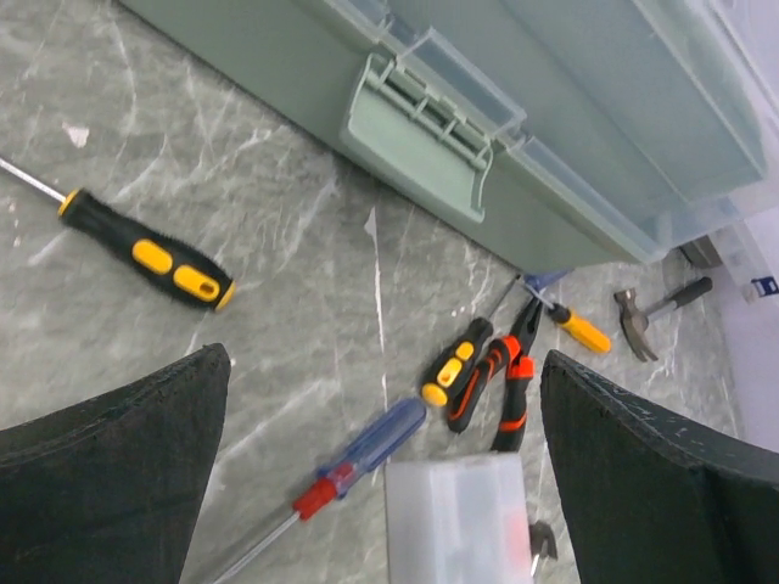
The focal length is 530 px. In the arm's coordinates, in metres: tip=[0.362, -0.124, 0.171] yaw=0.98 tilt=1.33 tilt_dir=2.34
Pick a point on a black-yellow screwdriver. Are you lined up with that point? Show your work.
Black-yellow screwdriver: at (146, 258)
Going straight down, the gripper lands at: (195, 415)
Error right in the image ≈ -0.041 m
Error up in the image ≈ 0.066 m
Image right, in the arm's axes = (cos(yaw), sin(yaw)) = (cos(0.98), sin(0.98)) = (0.557, 0.830)
Image up, in the arm's axes = (-sin(yaw), cos(yaw)) = (-0.830, 0.557)
Move = error right * image right + error up * image up = -0.041 * (0.557, 0.830) + 0.066 * (-0.830, 0.557) = (-0.078, 0.003) m
Goal = tip + move = (0.362, -0.124) + (-0.078, 0.003) = (0.284, -0.121) m
Distance to move = sqrt((-0.078)^2 + 0.003^2) = 0.078 m
Lined up (within 0.02 m)? 0.078 >= 0.02, so no
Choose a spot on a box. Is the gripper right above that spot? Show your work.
Box: at (572, 134)
Going straight down, the gripper lands at: (195, 415)
Error right in the image ≈ 0.132 m
Error up in the image ≈ 0.149 m
Image right, in the arm's axes = (cos(yaw), sin(yaw)) = (cos(0.98), sin(0.98)) = (0.557, 0.830)
Image up, in the arm's axes = (-sin(yaw), cos(yaw)) = (-0.830, 0.557)
Move = error right * image right + error up * image up = 0.132 * (0.557, 0.830) + 0.149 * (-0.830, 0.557) = (-0.050, 0.193) m
Goal = tip + move = (0.362, -0.124) + (-0.050, 0.193) = (0.312, 0.069) m
Distance to move = sqrt((-0.050)^2 + 0.193^2) = 0.199 m
Lined up (within 0.02 m)? 0.199 >= 0.02, so no
